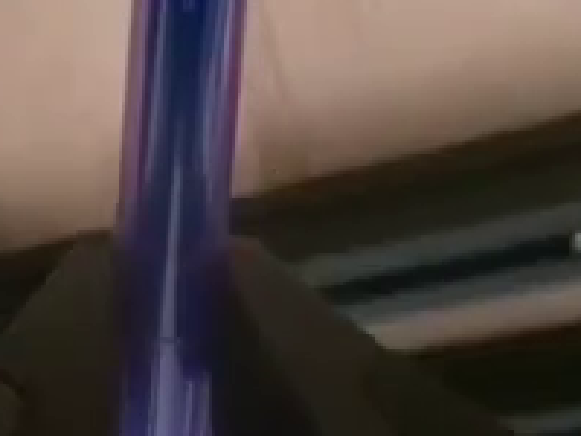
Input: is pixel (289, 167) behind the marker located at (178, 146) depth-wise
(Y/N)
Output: Y
